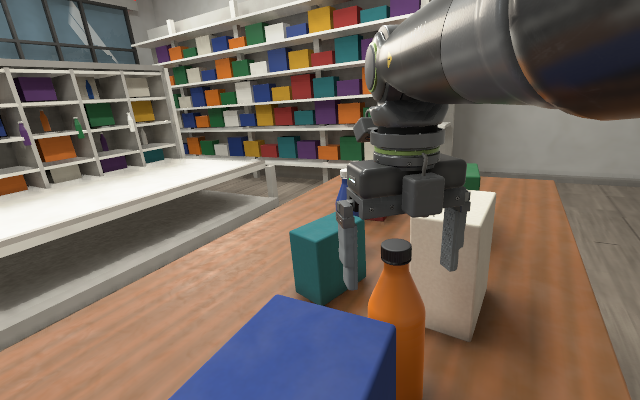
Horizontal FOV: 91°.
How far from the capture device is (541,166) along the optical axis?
386.9 cm

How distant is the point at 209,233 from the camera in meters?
2.839

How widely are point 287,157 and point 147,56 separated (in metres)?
4.171

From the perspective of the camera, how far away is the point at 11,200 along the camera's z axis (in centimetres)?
277.2

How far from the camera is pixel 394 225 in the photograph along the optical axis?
3.129 ft

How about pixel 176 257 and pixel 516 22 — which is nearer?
pixel 516 22

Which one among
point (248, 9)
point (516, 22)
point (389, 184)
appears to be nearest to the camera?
point (516, 22)

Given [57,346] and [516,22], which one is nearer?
[516,22]

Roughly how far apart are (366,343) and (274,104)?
4616mm

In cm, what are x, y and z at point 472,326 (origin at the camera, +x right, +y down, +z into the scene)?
(23.5, 19.5, 48.9)

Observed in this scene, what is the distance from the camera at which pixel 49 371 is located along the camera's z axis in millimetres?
505

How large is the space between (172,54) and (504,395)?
605.1 cm

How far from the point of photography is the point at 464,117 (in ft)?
13.564

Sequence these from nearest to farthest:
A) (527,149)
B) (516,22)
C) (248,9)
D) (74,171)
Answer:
(516,22)
(74,171)
(527,149)
(248,9)

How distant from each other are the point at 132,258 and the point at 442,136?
8.941 ft

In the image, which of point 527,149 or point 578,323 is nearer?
point 578,323

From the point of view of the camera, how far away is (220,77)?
4.800m

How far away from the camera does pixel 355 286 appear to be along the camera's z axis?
1.102ft

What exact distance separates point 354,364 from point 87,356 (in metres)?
0.549

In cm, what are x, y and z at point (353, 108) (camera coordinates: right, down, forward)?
(40.9, -111.8, 387.1)

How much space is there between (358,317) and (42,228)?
7.855 feet

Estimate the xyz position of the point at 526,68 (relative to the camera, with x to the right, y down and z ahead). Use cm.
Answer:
(6.5, -4.1, 10.0)

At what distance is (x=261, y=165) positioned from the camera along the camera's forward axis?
3553 millimetres
